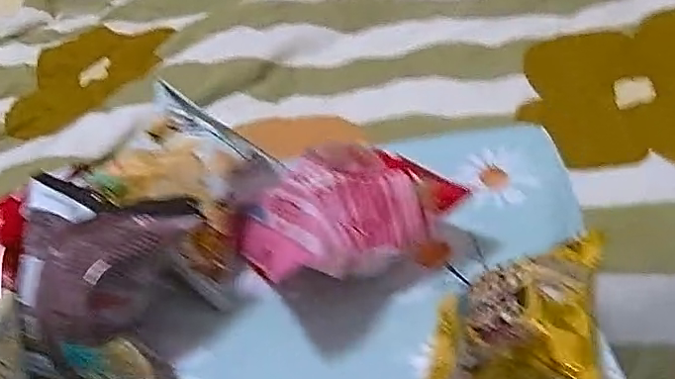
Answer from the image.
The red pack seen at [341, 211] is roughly 0.071 meters across.
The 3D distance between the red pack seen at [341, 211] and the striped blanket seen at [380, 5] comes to 0.660 meters.
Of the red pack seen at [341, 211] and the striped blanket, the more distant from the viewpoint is the striped blanket.
